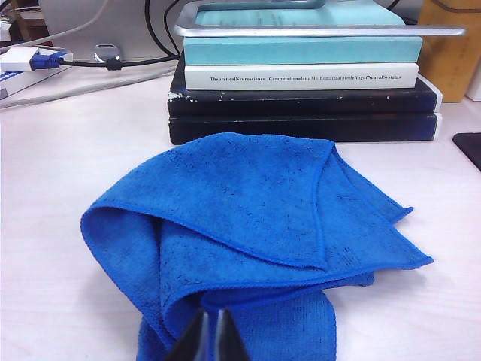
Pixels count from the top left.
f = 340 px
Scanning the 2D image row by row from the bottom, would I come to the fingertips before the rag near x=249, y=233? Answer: yes
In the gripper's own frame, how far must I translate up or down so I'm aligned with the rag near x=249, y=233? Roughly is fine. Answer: 3 inches down
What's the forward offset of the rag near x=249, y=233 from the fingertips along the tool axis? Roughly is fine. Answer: 4 inches
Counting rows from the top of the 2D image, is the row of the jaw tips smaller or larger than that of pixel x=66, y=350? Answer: smaller
